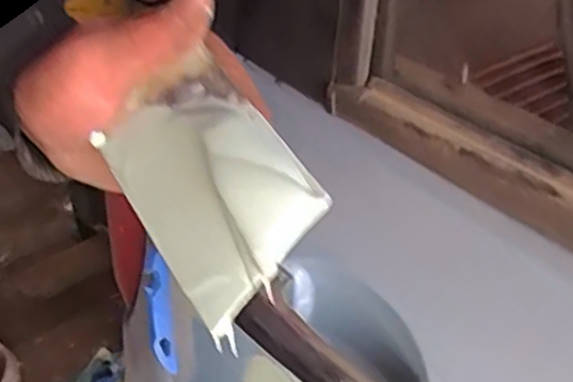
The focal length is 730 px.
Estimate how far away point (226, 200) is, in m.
0.29
